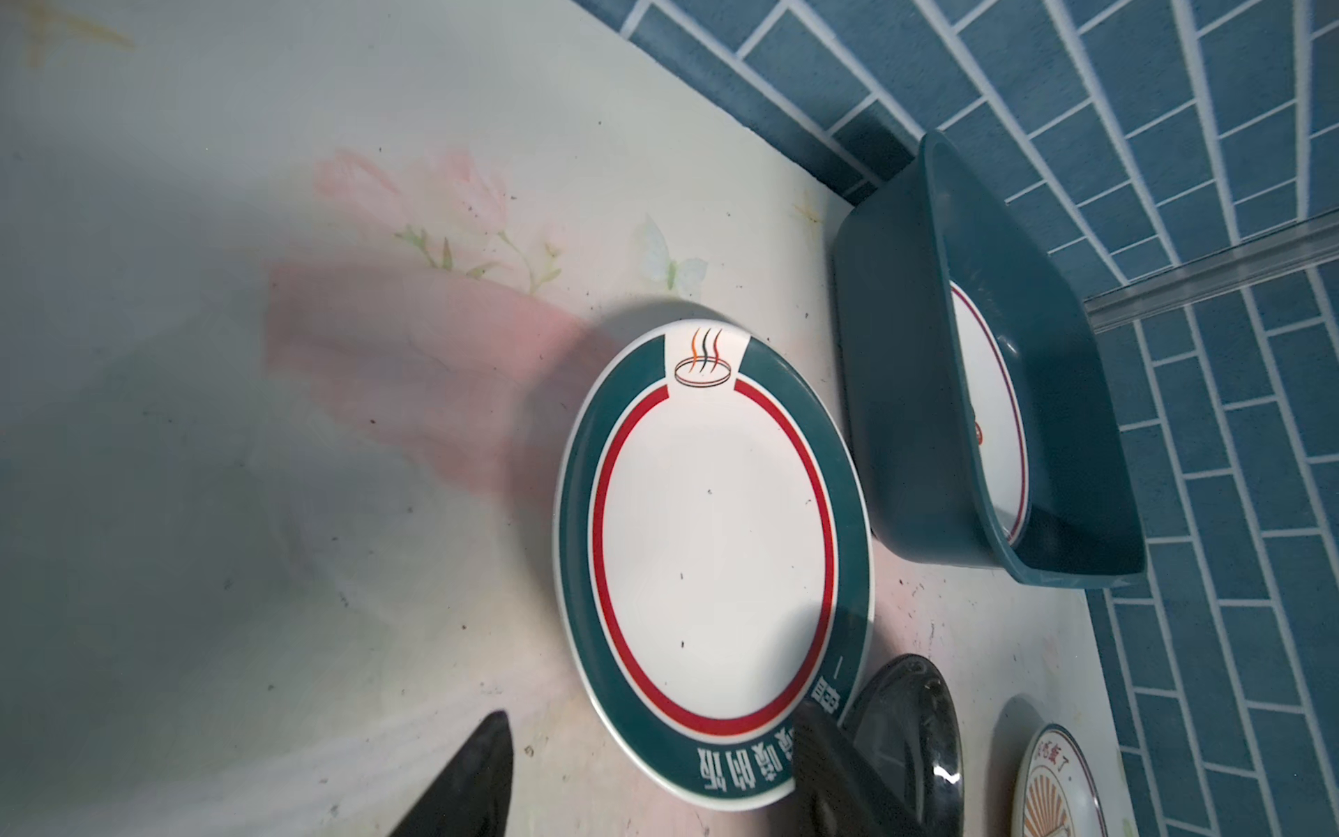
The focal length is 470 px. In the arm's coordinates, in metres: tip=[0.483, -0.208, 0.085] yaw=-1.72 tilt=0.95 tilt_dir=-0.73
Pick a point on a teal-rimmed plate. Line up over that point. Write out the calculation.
Teal-rimmed plate: at (713, 568)
Spot straight below the gripper: (511, 686)
Gap right in the picture: about 0.088 m
Gap up in the picture: about 0.036 m
Picture right, in the arm's axes = (cos(yaw), sin(yaw)) = (cos(-1.72), sin(-1.72)) = (-0.149, -0.989)
Picture up, in the arm's axes = (-sin(yaw), cos(yaw)) = (0.989, -0.149)
Move = gap right * picture right + gap up * picture up = 0.088 * (-0.149, -0.989) + 0.036 * (0.989, -0.149) = (0.022, -0.092) m
Goal = tip + move = (0.483, -0.208) + (0.022, -0.092) = (0.505, -0.300) m
Length of the move = sqrt(0.022^2 + (-0.092)^2) = 0.095 m
Already lined up (within 0.02 m)? 0.095 >= 0.02, so no
